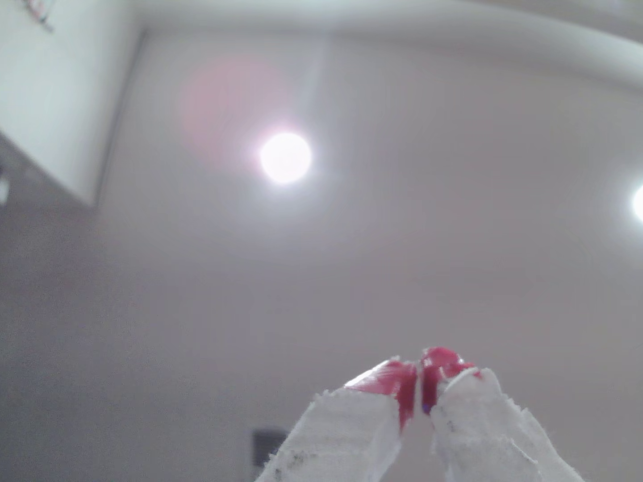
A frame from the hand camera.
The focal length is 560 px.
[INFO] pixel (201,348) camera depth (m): 1.37
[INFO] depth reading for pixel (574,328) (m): 1.39
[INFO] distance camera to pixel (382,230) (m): 1.44
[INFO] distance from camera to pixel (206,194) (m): 1.46
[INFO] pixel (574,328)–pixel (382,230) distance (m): 0.61
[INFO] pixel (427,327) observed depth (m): 1.39
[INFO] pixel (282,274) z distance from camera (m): 1.41
